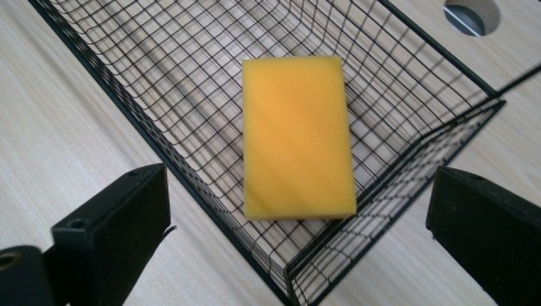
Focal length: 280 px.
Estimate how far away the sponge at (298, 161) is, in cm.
17.2
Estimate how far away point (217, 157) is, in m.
0.209
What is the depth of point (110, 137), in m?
0.213
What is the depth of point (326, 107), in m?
0.169
